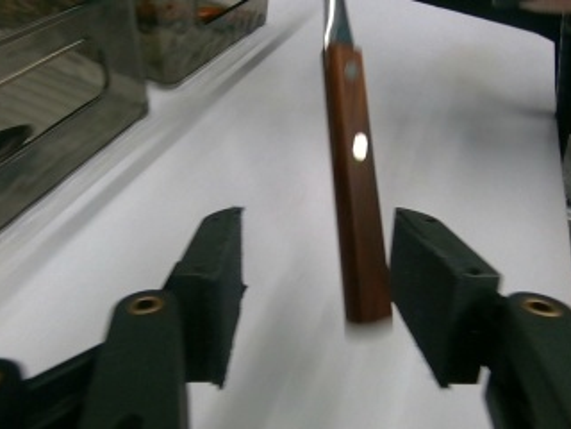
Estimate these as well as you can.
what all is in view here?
A utensil with a wooden handle, clear grey-tinted bins at the upper left, black gripper fingers, and some dark objects at the right edge.
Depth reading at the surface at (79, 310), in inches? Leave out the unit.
6.3
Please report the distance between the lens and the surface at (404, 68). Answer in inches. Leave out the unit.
13.0
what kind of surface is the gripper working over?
A plain white tabletop
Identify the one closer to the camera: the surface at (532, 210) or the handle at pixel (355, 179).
handle at pixel (355, 179)
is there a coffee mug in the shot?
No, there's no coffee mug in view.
